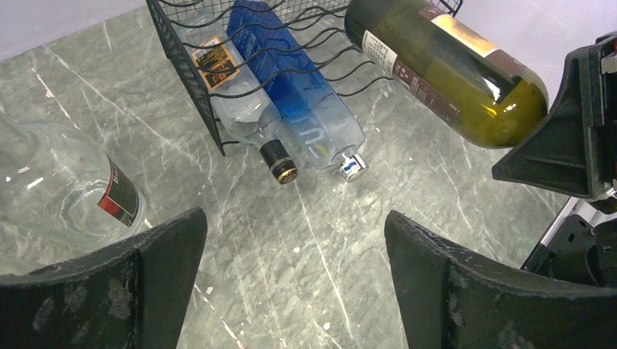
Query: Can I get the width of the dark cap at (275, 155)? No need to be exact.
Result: Roughly 3 centimeters.
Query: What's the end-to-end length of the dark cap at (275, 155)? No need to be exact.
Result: Roughly 6 centimeters.
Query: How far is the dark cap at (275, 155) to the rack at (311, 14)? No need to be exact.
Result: Roughly 35 centimeters.
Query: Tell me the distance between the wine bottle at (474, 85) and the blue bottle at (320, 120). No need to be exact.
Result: Roughly 18 centimeters.
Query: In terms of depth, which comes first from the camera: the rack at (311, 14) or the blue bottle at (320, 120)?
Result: The blue bottle.
